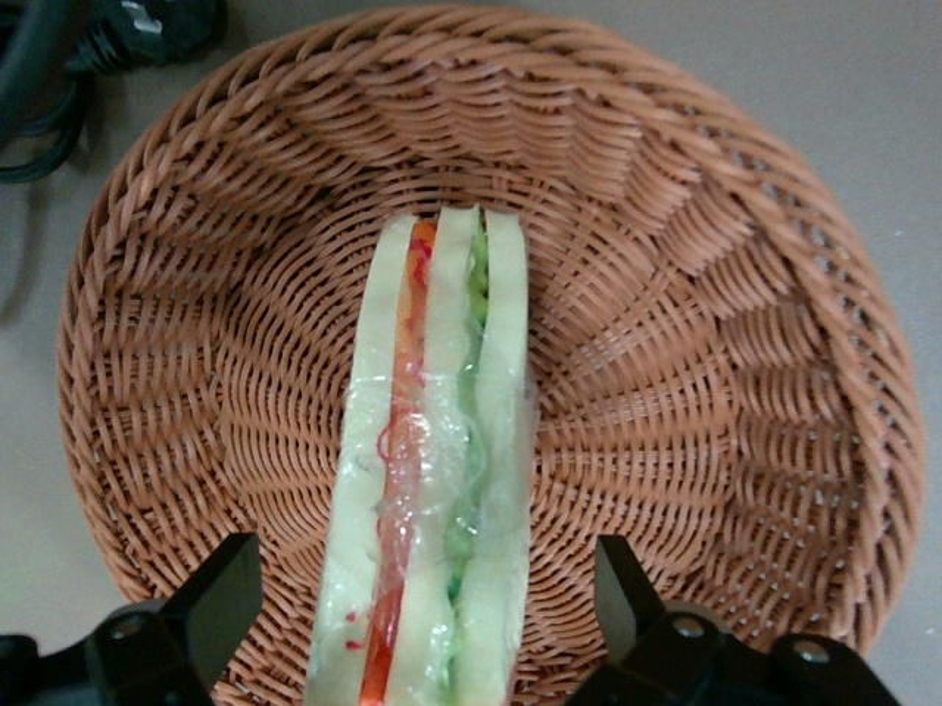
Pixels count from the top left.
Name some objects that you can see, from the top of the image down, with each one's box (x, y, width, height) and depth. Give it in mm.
- brown wicker basket: [59, 7, 864, 696]; 199 mm
- wrapped sandwich: [305, 207, 229, 499]; 130 mm

